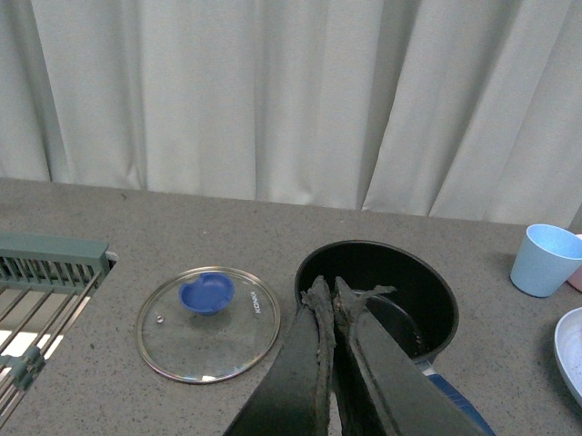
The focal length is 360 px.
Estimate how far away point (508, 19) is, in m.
0.493
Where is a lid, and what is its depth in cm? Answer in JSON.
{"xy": [207, 322], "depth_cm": 44.3}
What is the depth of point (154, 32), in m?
0.532
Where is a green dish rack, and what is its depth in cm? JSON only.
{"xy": [41, 301], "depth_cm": 53.0}
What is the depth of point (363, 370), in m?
0.069
